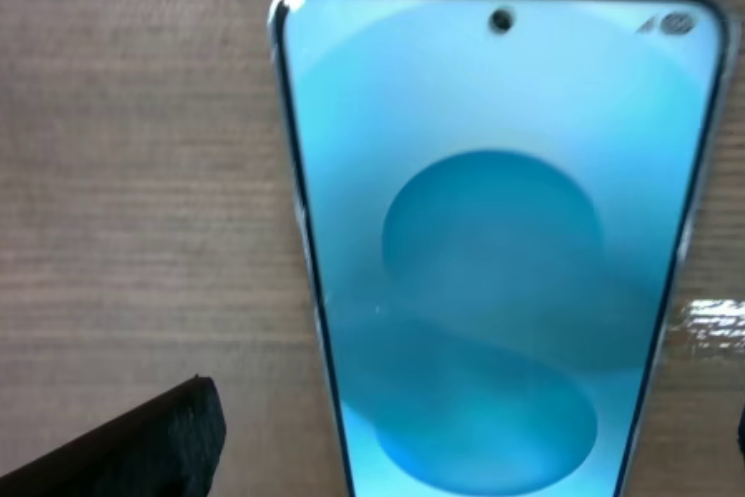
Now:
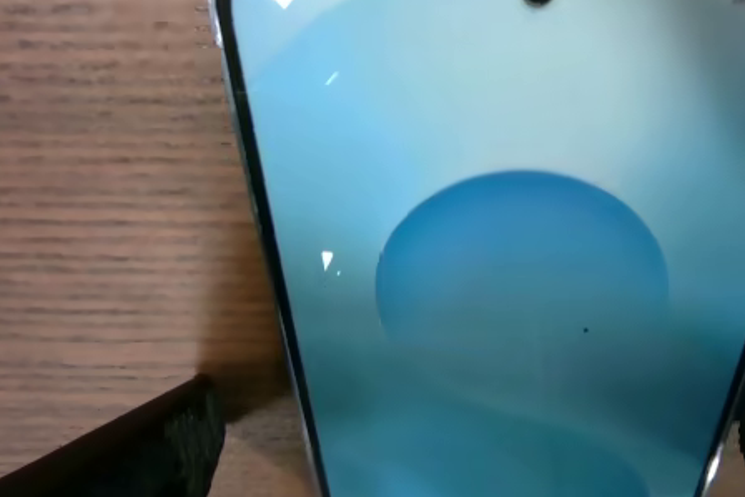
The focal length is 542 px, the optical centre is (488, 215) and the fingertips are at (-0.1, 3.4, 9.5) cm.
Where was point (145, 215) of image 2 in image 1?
[204, 185]
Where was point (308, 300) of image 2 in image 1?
[330, 249]
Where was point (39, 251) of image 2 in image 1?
[119, 213]
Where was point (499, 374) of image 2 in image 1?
[476, 309]
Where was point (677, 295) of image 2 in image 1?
[611, 247]
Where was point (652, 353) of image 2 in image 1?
[595, 293]
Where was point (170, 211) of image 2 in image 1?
[224, 182]
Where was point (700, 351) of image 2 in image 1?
[629, 296]
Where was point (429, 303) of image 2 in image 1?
[423, 251]
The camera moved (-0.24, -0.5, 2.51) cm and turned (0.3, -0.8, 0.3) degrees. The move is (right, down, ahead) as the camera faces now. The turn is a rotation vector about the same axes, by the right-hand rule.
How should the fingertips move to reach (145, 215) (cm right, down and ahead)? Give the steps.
In image 1: (204, 185)
Lens distortion: small
Without the rotation = (204, 185) rotated by (-0.3, 0.8, -0.3) degrees = (214, 190)
Parallax in x = 214 - 145 = 69 px
Pixels from centre = 214 - 488 = -274 px
Depth = (focal length * move right - pixels from centre * move ahead) / parallax = (542 * (-0.24) - (-274) * 2.51) / 69 = (-130.08 - (-687.74)) / 69 = 557.66 / 69 = 8.1 cm
Right of the camera = (x - centre x) * depth / focal length = (145 - 488) * 8.1 / 542 = -5.1 cm
Down from the camera = (y - centre y) * depth / focal length = (215 - 215) * 8.1 / 542 = 0.0 cm
Offset = (right, down, depth) - fingertips = (-5.1, 0.0, 8.1) - (-0.1, 3.4, 9.5) = (-5.0, -3.4, -1.4) cm
Between the fingers? no
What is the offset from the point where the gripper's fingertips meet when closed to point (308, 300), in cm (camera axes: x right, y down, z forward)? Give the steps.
In image 1: (330, 249)
Lens distortion: small
Without the rotation = (330, 249) rotated by (-0.3, 0.8, -0.3) degrees = (338, 253)
Parallax in y = 253 - 300 = -47 px
Pixels from centre = 253 - 215 = 38 px
Depth = (focal length * move down - pixels from centre * move ahead) / parallax = (542 * (-0.5) - 38 * 2.51) / (-47) = (-271 - 95.38) / (-47) = -366.38 / (-47) = 7.8 cm
Right of the camera = (x - centre x) * depth / focal length = (308 - 488) * 7.8 / 542 = -2.6 cm
Down from the camera = (y - centre y) * depth / focal length = (300 - 215) * 7.8 / 542 = 1.2 cm
Offset = (right, down, depth) - fingertips = (-2.6, 1.2, 7.8) - (-0.1, 3.4, 9.5) = (-2.5, -2.2, -1.7) cm
Between the fingers? no
